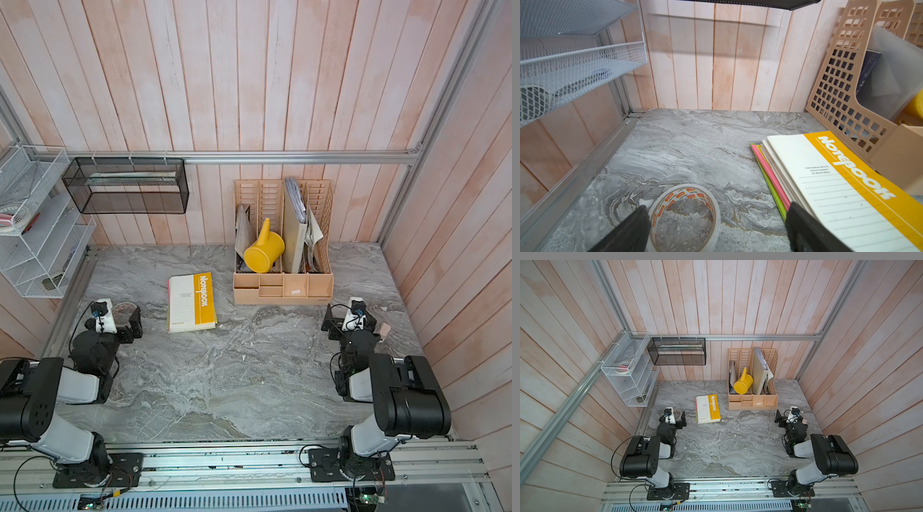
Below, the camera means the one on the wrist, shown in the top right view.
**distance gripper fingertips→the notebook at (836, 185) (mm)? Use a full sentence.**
The separation between the fingertips and the notebook at (836, 185) measures 202 mm.

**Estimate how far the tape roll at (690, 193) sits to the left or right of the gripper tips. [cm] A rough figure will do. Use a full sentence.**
Centering the tool tip on the tape roll at (690, 193) calls for a sideways translation of 4 cm left.

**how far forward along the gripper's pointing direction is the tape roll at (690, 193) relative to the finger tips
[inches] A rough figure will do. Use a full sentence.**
Along the gripper's pointing direction, the tape roll at (690, 193) lies ahead of the fingertips by 3 in.

